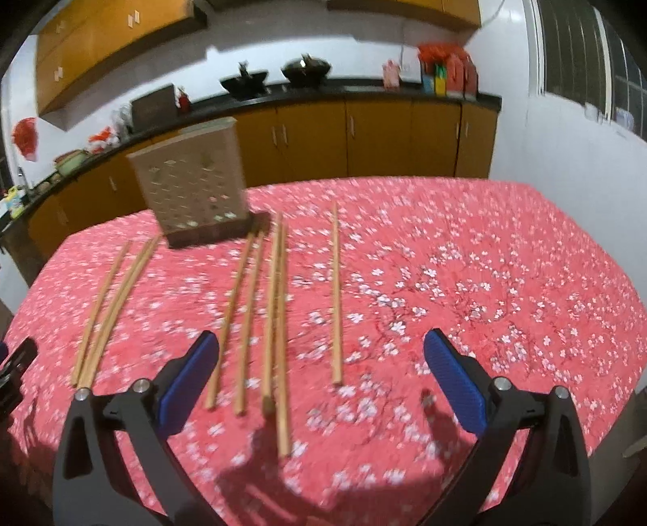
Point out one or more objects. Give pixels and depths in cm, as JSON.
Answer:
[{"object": "single chopstick", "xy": [336, 300], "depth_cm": 21.8}]

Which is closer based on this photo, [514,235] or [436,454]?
[436,454]

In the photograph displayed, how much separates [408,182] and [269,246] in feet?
0.94

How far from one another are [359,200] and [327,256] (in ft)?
0.46

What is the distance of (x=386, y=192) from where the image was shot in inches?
15.28

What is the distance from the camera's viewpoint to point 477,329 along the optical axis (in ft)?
0.59

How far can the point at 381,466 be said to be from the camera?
0.369 ft

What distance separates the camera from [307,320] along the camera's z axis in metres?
0.20

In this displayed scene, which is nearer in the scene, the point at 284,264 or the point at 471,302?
the point at 471,302

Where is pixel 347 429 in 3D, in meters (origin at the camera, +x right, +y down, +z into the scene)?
(0.016, 0.106, 0.134)

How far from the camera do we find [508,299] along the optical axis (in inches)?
7.88

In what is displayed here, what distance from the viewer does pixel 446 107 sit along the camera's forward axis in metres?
1.21

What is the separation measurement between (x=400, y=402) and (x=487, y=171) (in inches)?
79.88

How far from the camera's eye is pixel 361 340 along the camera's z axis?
0.19 metres

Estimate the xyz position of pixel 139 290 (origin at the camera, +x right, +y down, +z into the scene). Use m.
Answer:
(-0.221, 0.032, 0.240)

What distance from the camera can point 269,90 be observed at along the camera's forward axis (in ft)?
4.03

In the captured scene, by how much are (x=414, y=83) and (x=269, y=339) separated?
7.127ft

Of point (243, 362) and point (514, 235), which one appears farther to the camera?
point (514, 235)
